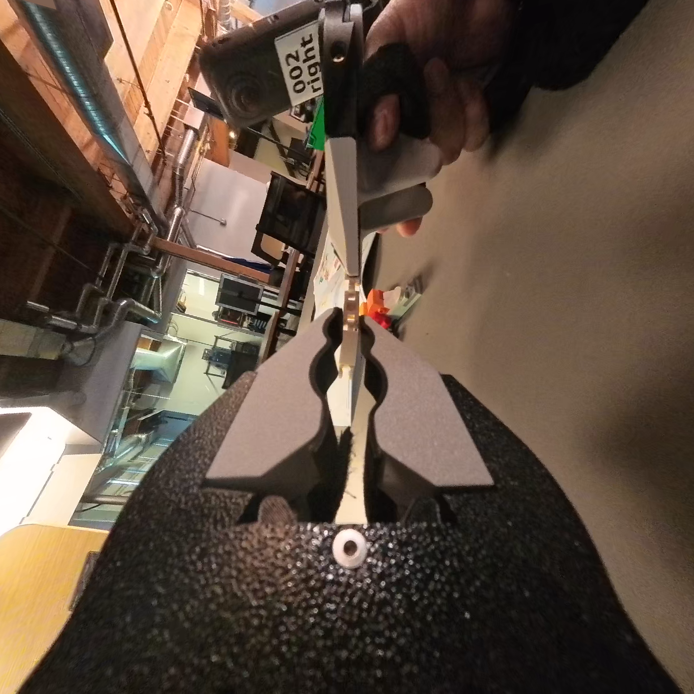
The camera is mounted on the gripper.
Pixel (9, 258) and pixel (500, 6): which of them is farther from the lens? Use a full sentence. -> Between pixel (9, 258) and pixel (500, 6), the one lying at greater depth is pixel (9, 258).
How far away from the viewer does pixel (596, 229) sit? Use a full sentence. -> Relative to the camera, pixel (596, 229) sits at a depth of 11.2cm.
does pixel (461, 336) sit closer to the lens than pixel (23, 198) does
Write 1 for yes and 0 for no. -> 1
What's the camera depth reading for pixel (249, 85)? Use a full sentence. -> Along the camera's viewing axis, pixel (249, 85) is 19.0cm out.
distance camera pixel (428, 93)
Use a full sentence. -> Seen from the camera, pixel (428, 93) lies at a depth of 15.9cm.
